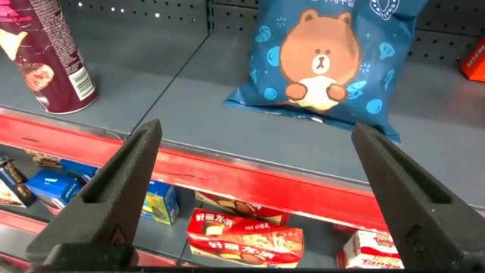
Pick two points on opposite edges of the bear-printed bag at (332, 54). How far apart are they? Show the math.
Actual size ≈ 17.1 cm
Edges: (254, 40), (401, 68)
Apparent size = √((401 − 254)² + (68 − 40)²) = 150 px
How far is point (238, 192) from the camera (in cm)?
28.0
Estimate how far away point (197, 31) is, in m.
0.486
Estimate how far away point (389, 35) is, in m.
0.268
